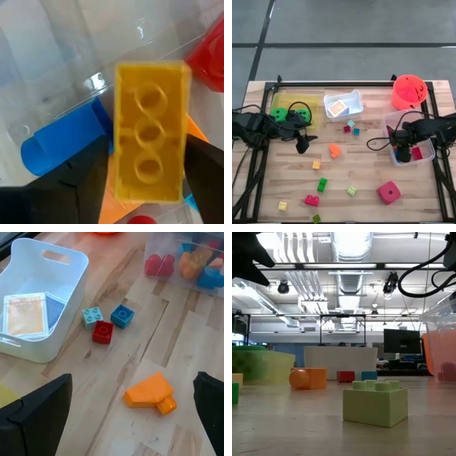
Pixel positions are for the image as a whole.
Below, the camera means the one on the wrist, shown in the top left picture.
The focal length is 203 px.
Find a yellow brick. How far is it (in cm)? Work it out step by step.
Pixel: (149, 140)
Edge pixels: (147, 202), (153, 62)
Apparent size = √((153 − 147)² + (202 − 62)²) = 140 px
True size ≈ 6.4 cm
Depth = focal length × true size / apparent size = 203 × 6.4 / 140 = 9.3 cm
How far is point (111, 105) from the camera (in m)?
0.15
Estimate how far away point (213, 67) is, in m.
0.11
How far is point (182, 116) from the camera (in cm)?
8.9
